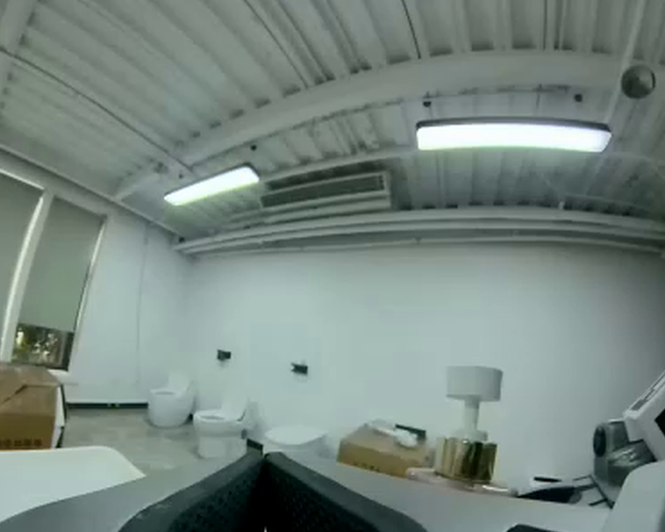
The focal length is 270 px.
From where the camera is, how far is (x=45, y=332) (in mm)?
1849

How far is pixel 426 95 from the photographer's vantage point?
5.689ft

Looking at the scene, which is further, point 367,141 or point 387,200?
point 387,200

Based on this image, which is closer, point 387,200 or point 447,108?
point 447,108

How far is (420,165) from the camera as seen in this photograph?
7.922 feet

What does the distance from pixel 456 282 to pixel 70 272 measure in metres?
4.21

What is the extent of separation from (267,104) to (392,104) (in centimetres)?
86.2

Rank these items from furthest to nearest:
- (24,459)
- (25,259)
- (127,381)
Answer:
(127,381) → (25,259) → (24,459)

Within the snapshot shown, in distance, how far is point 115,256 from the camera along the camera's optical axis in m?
2.80

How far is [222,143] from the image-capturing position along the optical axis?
1973 millimetres

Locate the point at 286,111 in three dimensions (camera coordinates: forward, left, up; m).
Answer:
(1.745, 0.255, 1.043)

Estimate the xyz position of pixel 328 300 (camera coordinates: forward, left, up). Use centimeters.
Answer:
(294.3, 4.1, -37.2)

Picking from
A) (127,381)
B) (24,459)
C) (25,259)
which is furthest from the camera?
(127,381)

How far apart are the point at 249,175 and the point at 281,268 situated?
137.8cm

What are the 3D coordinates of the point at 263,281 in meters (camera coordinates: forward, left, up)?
(3.303, 0.845, -0.176)

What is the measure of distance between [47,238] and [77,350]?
1421 millimetres

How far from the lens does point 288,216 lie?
2842 mm

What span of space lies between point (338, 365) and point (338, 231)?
1.35 metres

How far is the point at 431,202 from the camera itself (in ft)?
9.54

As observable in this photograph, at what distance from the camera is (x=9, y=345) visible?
1417mm

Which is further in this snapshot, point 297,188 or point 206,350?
point 206,350

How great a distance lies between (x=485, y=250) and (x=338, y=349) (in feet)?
5.66

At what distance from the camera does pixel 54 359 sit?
6.159 ft
